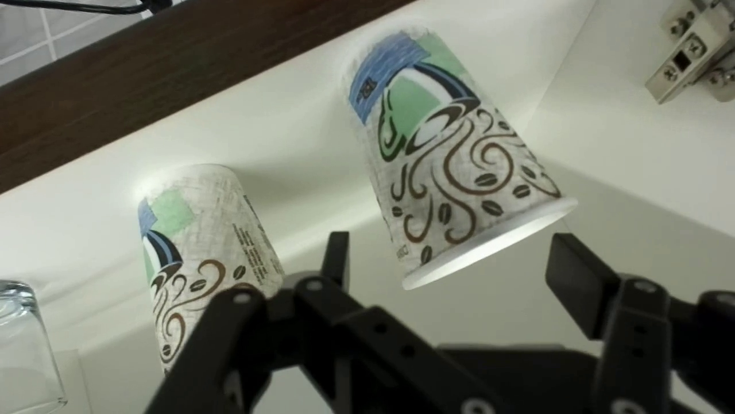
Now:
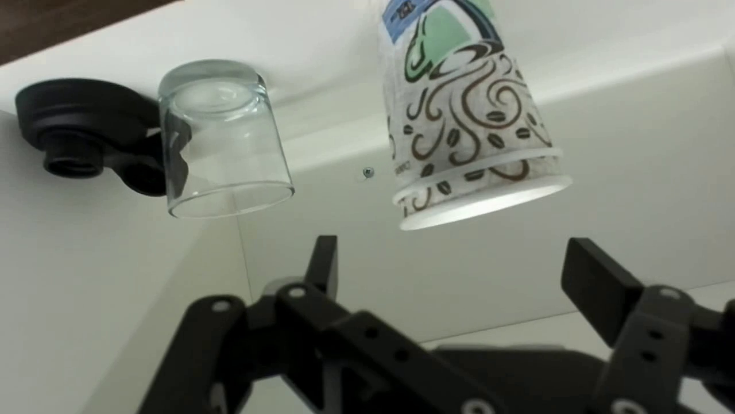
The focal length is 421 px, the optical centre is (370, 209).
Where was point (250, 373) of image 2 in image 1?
on the gripper
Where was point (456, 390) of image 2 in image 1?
on the gripper
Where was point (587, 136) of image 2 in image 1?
hidden
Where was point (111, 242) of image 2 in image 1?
out of view
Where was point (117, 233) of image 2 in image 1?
out of view
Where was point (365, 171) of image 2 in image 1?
hidden
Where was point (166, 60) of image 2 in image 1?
out of view
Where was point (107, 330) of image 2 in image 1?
out of view
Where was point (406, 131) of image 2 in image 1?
moved
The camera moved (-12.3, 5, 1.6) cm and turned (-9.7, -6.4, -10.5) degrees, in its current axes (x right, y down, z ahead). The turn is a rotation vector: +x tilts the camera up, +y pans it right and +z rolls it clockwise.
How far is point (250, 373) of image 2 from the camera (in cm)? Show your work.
Match in image 1: it moves with the camera, so can't triangulate
Estimated depth ≈ 11.3 cm
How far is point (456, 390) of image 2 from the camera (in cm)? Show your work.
Match in image 1: it moves with the camera, so can't triangulate
Estimated depth ≈ 7.3 cm
